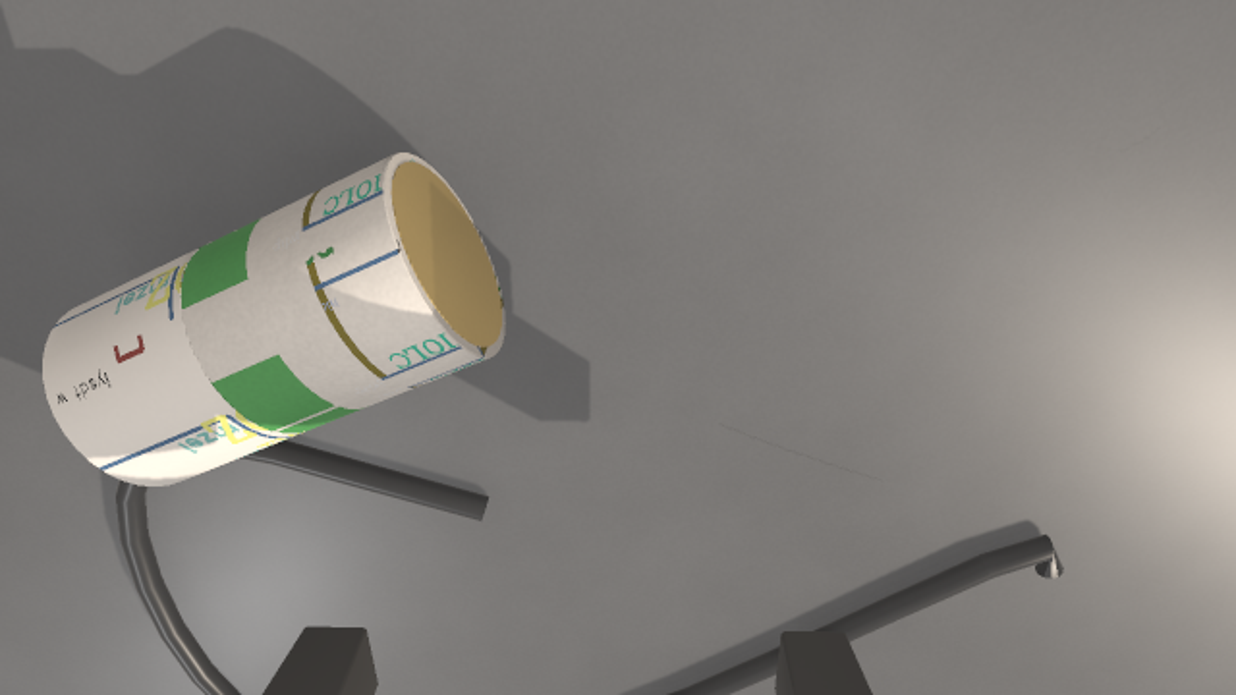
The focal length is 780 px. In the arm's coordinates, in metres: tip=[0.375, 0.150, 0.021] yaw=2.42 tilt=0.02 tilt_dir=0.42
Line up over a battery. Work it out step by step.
Battery: at (277, 327)
Spot straight below the gripper: (590, 498)
Error right in the picture ≈ -0.039 m
Error up in the picture ≈ 0.055 m
Picture right, in the arm's axes = (cos(yaw), sin(yaw)) = (cos(2.42), sin(2.42)) = (-0.751, 0.661)
Picture up, in the arm's axes = (-sin(yaw), cos(yaw)) = (-0.661, -0.751)
Move = error right * picture right + error up * picture up = -0.039 * (-0.751, 0.661) + 0.055 * (-0.661, -0.751) = (-0.007, -0.067) m
New position = tip + move = (0.375, 0.150) + (-0.007, -0.067) = (0.368, 0.083) m
Distance to move = sqrt((-0.007)^2 + (-0.067)^2) = 0.067 m
Lined up to begin with (within 0.02 m)? 0.067 >= 0.02, so no
